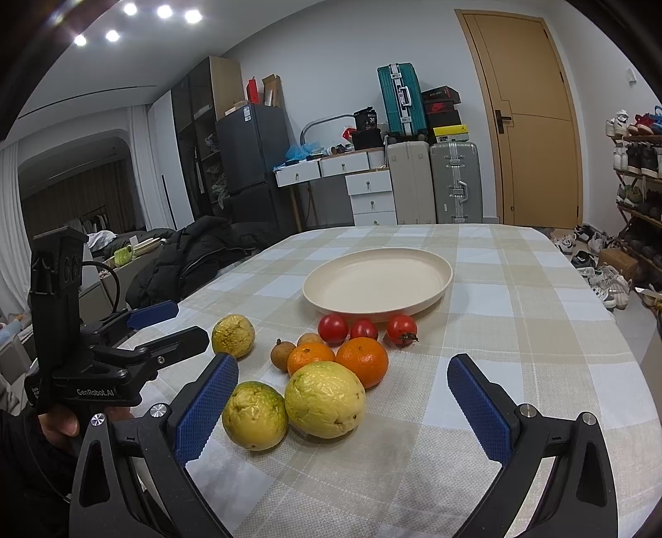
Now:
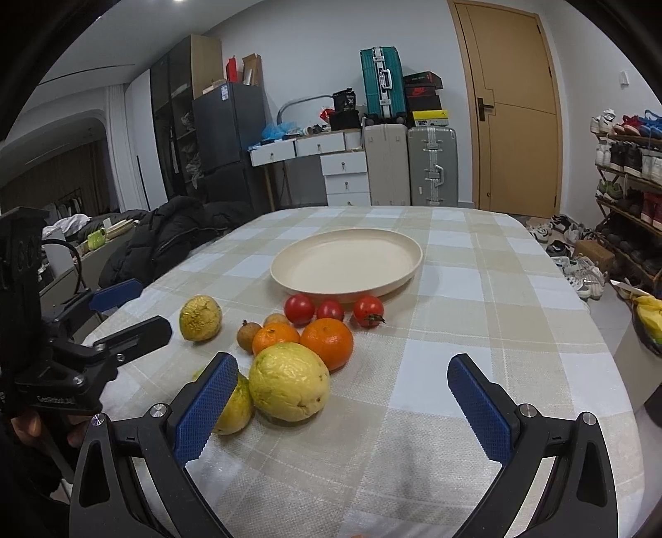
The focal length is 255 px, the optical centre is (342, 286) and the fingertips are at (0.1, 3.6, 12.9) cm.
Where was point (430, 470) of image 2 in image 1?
[463, 484]
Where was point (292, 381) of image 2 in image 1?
[329, 399]
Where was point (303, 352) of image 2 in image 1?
[340, 371]
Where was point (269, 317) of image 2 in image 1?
[303, 336]
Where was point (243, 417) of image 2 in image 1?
[277, 434]
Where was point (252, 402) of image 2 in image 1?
[287, 419]
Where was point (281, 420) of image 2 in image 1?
[316, 437]
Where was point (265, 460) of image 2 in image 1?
[297, 476]
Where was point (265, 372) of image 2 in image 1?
[302, 390]
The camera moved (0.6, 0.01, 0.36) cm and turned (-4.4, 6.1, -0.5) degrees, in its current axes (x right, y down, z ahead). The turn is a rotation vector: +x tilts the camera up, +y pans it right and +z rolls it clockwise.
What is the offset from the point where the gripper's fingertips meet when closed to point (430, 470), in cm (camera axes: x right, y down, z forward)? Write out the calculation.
Match in image 1: (463, 484)
Lens distortion: too large to triangulate
Depth ≈ 11.4 cm
Right of the camera ≈ 5.2 cm
Down from the camera ≈ 10.8 cm
From the fingertips = (right, down, depth) − fingertips = (5.2, 10.8, 11.4) − (0.1, 3.6, 12.9) = (5.1, 7.2, -1.5) cm
Between the fingers? no
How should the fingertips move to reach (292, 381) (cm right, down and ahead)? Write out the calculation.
Match in image 1: (329, 399)
Lens distortion: small
Without the rotation = (329, 399) rotated by (4.4, -6.1, 0.5) degrees = (301, 377)
Disparity in x = 301 − 292 = 9 px, too small to triangulate
Depth ≈ 13.5 cm
Right of the camera ≈ -2.8 cm
Down from the camera ≈ 5.4 cm
From the fingertips = (right, down, depth) − fingertips = (-2.8, 5.4, 13.5) − (0.1, 3.6, 12.9) = (-2.9, 1.8, 0.6) cm
Between the fingers? no
